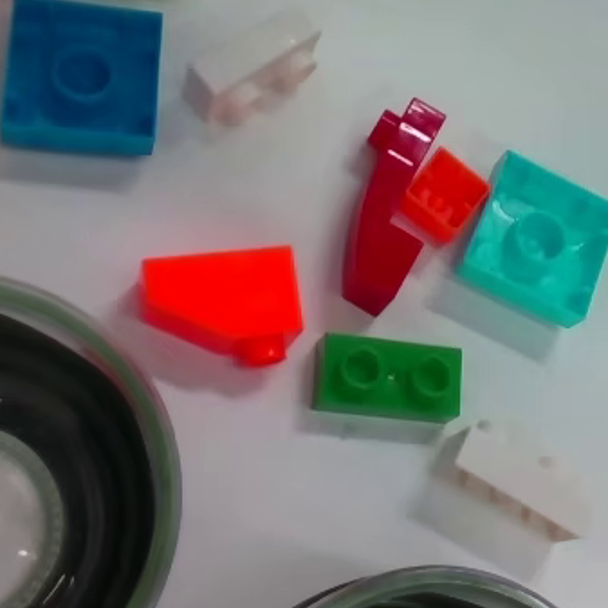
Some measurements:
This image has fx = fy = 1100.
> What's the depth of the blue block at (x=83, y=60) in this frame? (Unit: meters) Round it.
0.24 m
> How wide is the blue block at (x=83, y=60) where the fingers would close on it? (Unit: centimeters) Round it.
3 cm
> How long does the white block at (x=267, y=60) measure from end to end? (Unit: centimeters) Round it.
3 cm
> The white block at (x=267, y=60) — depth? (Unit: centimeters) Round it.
25 cm
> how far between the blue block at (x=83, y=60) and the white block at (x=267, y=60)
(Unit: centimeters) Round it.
4 cm
